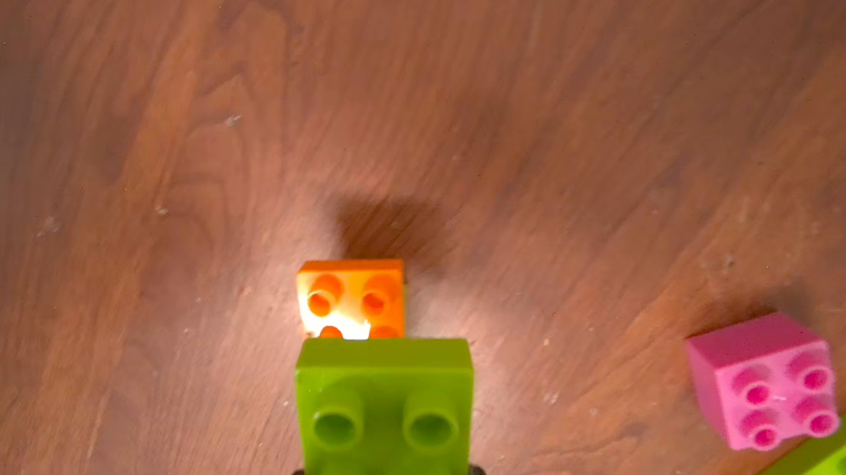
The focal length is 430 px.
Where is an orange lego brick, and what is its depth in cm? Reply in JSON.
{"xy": [352, 295], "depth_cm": 13.0}
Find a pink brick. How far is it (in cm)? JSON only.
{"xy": [760, 363], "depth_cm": 13.5}
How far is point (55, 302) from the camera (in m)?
0.172
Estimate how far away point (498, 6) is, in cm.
12.9
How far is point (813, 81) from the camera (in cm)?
12.9
